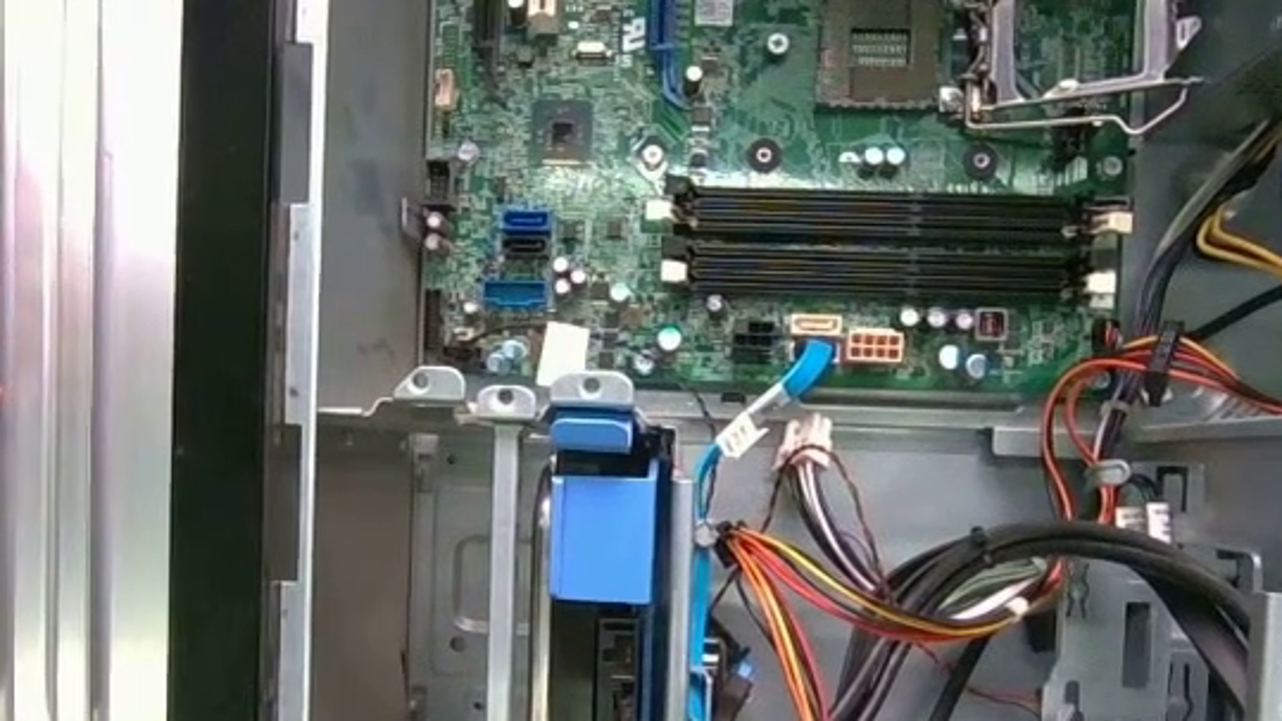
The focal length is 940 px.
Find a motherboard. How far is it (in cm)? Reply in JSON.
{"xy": [705, 160], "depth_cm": 32.7}
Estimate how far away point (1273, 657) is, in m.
0.182
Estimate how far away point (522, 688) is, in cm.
20.5
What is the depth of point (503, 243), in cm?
33.0
